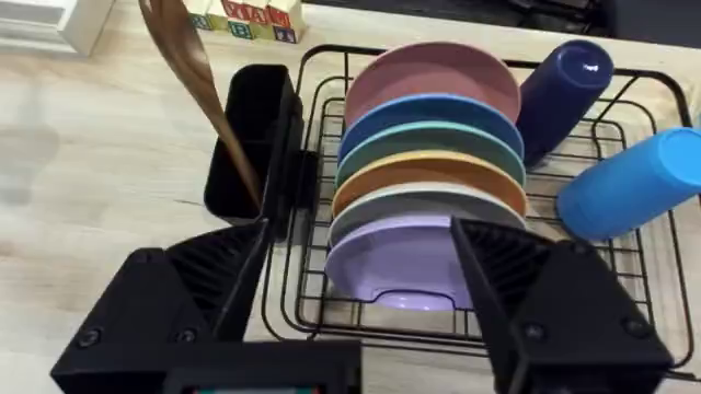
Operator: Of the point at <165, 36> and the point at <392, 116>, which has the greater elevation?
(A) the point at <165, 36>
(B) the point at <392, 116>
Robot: (A) the point at <165, 36>
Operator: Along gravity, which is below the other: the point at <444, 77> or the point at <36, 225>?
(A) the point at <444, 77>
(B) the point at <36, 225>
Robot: (B) the point at <36, 225>
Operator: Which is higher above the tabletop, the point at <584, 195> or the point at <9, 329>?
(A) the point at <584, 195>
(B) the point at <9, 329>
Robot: (A) the point at <584, 195>
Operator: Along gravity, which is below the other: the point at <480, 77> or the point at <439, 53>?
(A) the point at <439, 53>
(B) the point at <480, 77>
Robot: (B) the point at <480, 77>
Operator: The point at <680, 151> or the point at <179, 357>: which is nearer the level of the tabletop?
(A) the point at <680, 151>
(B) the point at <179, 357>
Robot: (A) the point at <680, 151>
